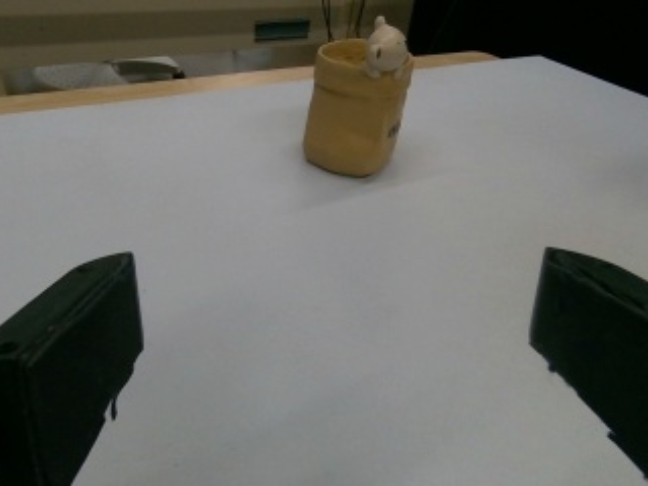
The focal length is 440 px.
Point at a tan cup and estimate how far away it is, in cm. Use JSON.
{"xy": [355, 108], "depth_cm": 29.6}
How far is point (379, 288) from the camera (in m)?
0.239
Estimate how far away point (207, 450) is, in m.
0.166
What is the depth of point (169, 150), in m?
0.339
